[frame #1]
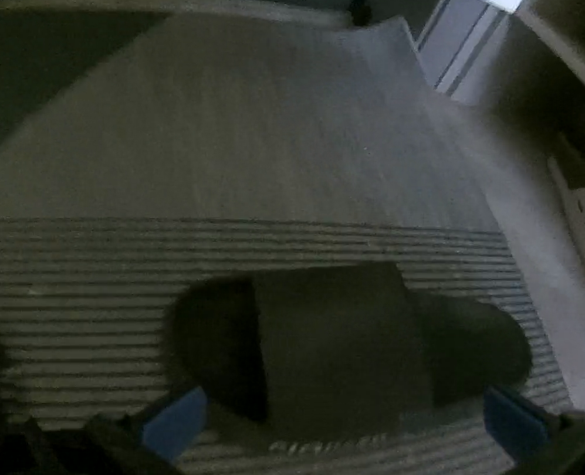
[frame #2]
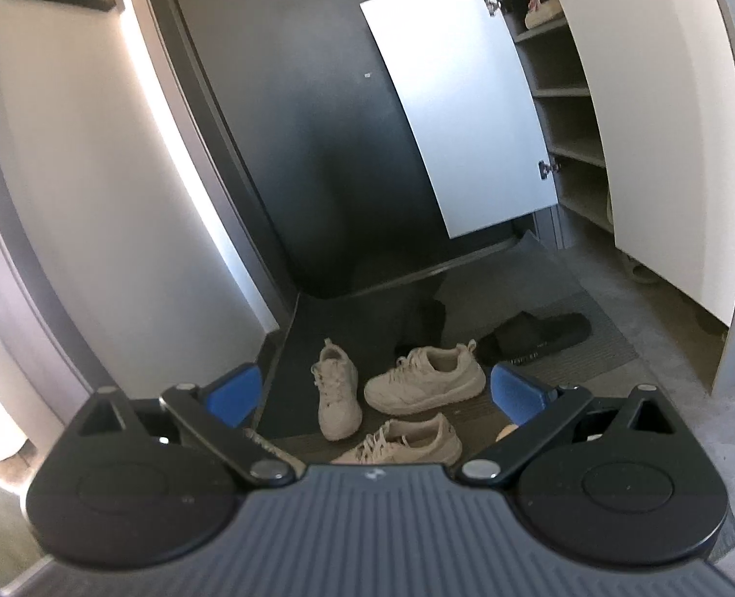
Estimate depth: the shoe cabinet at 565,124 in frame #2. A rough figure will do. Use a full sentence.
The distance from the camera to the shoe cabinet at 565,124 in frame #2 is 36 in.
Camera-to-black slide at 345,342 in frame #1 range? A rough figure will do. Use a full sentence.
From where the picture was taken, the black slide at 345,342 in frame #1 is about 9 in away.
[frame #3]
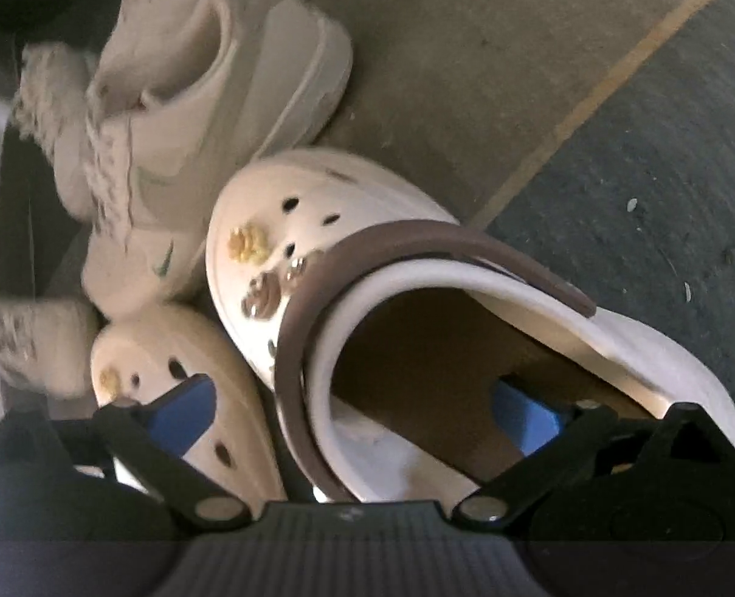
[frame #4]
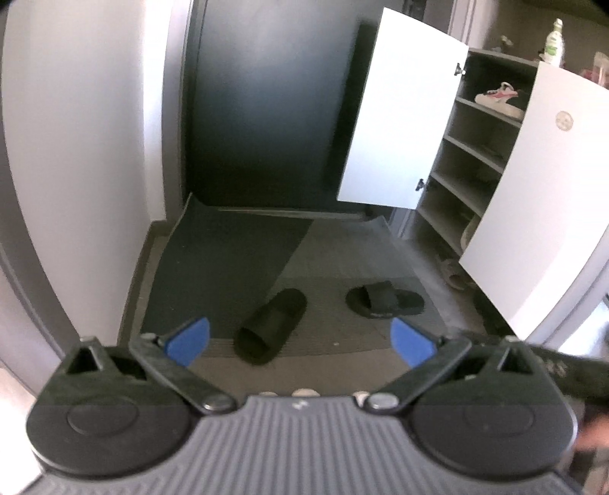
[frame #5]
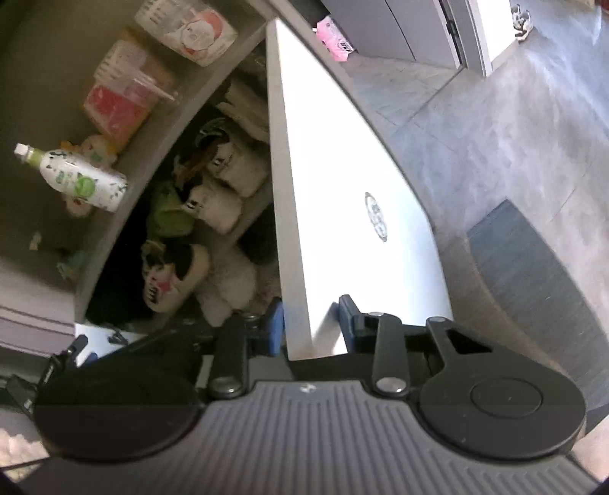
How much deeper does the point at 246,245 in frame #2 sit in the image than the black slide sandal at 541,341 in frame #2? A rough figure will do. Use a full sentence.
Along the optical axis, the point at 246,245 in frame #2 is offset behind the black slide sandal at 541,341 in frame #2 by 15 in.
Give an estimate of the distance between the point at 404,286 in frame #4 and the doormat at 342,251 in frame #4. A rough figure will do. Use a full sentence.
Measured in 3D, the distance from the point at 404,286 in frame #4 to the doormat at 342,251 in frame #4 is 11 in.
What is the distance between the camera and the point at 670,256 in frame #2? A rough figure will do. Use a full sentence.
Along the camera's viewing axis, the point at 670,256 in frame #2 is 20 in out.
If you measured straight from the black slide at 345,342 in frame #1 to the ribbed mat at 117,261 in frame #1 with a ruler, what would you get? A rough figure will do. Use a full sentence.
distance from the black slide at 345,342 in frame #1 to the ribbed mat at 117,261 in frame #1 is roughly 7 in
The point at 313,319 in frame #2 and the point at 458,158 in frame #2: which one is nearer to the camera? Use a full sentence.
Comparing how far the point at 313,319 in frame #2 and the point at 458,158 in frame #2 are from the camera, the nearer is the point at 458,158 in frame #2.
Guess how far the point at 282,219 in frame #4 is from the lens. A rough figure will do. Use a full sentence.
The depth of the point at 282,219 in frame #4 is 48 in.
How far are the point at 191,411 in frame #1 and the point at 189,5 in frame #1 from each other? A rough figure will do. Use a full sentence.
The distance separating the point at 191,411 in frame #1 and the point at 189,5 in frame #1 is roughly 22 in.
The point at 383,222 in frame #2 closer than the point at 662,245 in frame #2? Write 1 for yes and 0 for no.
0
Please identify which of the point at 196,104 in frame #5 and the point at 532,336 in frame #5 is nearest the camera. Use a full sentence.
Of the point at 196,104 in frame #5 and the point at 532,336 in frame #5, the shallower in depth is the point at 196,104 in frame #5.
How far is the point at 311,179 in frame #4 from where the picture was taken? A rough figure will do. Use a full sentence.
The point at 311,179 in frame #4 lies at roughly 48 in from the camera.
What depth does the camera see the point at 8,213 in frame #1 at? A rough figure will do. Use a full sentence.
From the lens, the point at 8,213 in frame #1 is about 11 in away.
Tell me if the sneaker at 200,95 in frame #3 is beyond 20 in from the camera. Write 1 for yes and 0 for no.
0
